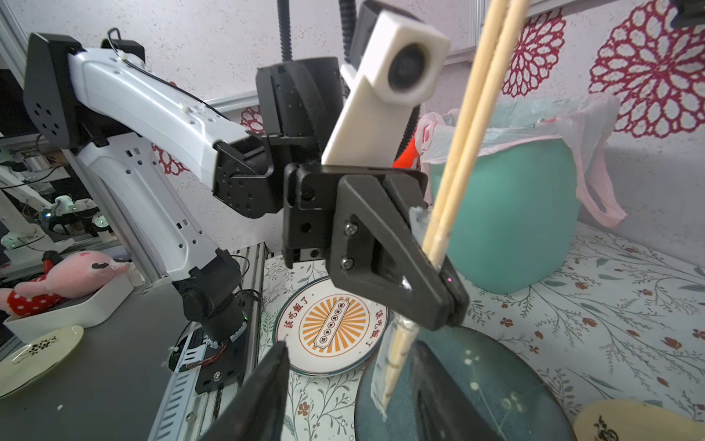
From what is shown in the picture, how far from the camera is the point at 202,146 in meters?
0.242

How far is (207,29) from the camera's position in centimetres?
54.5

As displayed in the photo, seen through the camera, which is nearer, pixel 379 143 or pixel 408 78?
pixel 408 78

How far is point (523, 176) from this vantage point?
31.7 cm

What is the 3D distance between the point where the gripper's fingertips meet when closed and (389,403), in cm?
26.4

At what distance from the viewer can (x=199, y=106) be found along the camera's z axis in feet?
0.881

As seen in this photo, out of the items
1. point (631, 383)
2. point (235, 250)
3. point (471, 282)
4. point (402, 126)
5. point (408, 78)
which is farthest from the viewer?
point (235, 250)

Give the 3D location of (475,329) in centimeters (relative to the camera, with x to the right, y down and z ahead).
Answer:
(19.1, 16.1, 37.4)

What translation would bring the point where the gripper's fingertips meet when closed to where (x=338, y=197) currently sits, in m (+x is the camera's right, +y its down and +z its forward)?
(-0.006, -0.060, 0.037)

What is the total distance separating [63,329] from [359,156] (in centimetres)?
77.7

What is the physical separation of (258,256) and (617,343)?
0.711 metres

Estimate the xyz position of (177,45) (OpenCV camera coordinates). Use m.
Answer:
(-0.378, -0.349, 0.541)

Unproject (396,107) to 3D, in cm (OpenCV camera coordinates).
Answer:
(2.5, -5.4, 13.2)

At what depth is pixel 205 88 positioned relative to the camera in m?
0.580

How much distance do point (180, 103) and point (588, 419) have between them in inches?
20.41

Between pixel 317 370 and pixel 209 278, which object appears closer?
pixel 317 370

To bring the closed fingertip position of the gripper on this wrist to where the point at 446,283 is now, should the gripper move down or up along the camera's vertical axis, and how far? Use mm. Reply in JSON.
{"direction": "up", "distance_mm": 27}

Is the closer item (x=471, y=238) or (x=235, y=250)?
(x=471, y=238)

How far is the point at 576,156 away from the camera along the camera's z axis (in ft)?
0.988

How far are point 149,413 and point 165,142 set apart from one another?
36.6 cm

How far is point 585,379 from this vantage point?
292 mm

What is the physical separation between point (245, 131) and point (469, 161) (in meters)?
0.250

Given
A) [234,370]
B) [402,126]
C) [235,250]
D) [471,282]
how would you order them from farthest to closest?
[235,250] → [471,282] → [234,370] → [402,126]

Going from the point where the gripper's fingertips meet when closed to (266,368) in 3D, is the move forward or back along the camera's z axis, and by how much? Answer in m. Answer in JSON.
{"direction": "back", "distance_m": 0.017}

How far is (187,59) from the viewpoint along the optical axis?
0.553 metres

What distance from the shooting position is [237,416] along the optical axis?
6.2cm

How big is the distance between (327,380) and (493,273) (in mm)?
304
